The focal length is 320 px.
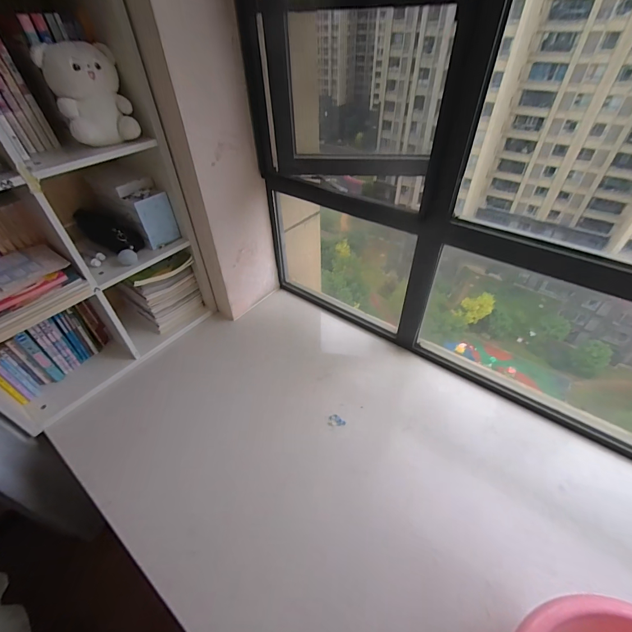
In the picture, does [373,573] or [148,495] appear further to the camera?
[148,495]

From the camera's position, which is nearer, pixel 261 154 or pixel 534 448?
pixel 534 448

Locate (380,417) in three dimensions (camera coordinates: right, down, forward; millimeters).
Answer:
(181, 284, 888)

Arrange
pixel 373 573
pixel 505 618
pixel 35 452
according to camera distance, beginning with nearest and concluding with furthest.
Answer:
pixel 505 618 < pixel 373 573 < pixel 35 452

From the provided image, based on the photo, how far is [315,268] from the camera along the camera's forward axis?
153.3 centimetres

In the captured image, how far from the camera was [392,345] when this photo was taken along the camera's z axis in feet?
3.65

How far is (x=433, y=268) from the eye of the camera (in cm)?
83.3

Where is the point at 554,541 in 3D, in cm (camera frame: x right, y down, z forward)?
(51.9, 49.1, 69.5)

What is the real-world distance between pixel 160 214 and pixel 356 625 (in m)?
1.13

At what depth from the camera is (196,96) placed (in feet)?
2.54

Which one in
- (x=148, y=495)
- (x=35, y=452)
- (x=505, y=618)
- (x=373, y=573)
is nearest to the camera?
(x=505, y=618)

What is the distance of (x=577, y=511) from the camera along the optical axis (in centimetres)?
73.9

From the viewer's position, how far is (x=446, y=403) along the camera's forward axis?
2.966 feet

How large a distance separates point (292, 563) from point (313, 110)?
119.2 centimetres

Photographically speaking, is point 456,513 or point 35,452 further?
point 35,452

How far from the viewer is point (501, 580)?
0.64m

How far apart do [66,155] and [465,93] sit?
95.8 centimetres

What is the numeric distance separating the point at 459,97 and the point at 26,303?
1.04 meters

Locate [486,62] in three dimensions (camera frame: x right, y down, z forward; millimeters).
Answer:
(302, -450, 566)

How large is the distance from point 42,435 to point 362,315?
40.86 inches

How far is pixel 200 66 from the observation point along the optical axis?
0.76 metres

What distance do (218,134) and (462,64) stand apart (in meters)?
0.59

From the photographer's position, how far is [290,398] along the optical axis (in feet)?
3.11
